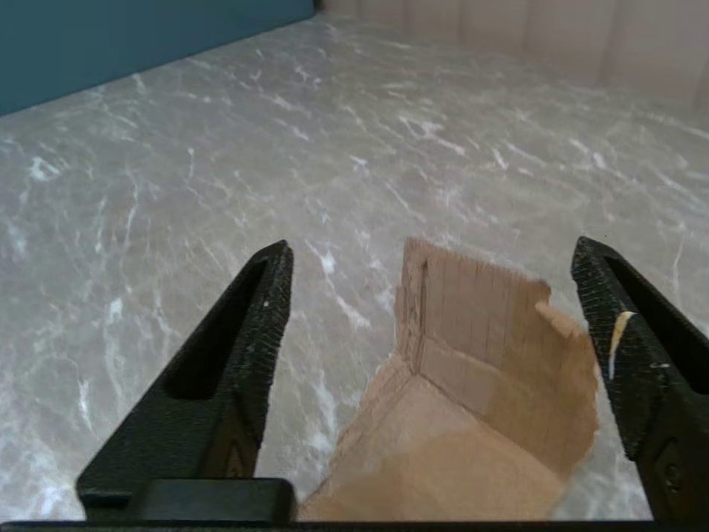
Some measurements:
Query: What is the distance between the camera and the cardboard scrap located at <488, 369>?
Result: 16.3 centimeters
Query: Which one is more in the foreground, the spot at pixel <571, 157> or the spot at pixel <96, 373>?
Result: the spot at pixel <96, 373>
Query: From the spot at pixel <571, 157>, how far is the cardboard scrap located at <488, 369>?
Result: 19.7 centimeters
